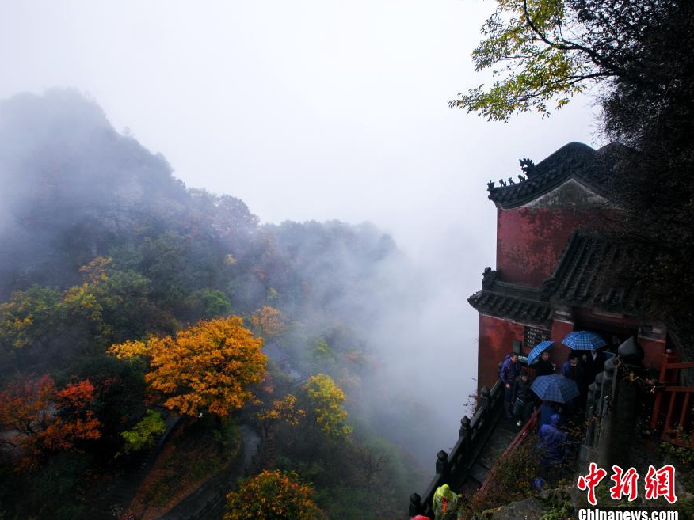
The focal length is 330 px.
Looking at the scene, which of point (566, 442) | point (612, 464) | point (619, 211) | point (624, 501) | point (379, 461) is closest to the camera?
point (624, 501)

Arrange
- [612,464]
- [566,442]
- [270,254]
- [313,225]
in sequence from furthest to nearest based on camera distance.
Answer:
[313,225], [270,254], [566,442], [612,464]

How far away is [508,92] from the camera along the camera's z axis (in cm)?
650

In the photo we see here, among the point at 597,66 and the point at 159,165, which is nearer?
the point at 597,66

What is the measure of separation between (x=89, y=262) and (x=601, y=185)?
1313 inches

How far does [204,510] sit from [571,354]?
50.1 ft

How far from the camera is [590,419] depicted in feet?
18.0

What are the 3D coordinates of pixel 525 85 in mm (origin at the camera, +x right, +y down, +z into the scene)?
(3435, -3354, 6367)

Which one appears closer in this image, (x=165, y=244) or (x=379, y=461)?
(x=379, y=461)

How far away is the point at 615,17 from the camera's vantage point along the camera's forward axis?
5926mm

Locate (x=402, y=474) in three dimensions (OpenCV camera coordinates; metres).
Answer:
(3.77, 14.59, 22.55)

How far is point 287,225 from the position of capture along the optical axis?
172ft

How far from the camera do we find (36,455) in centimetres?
1226

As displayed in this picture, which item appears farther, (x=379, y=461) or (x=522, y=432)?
(x=379, y=461)

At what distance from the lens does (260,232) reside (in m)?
38.7

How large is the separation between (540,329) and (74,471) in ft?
56.7

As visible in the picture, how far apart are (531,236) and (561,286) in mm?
2142

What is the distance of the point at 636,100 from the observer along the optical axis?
20.1 ft

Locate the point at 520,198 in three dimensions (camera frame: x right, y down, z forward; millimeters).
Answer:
(5301, -1883, 10110)

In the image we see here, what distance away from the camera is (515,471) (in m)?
6.14

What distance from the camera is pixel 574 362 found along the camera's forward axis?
7441 millimetres

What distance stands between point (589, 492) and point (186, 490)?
51.5 feet

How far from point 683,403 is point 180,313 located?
85.9 feet
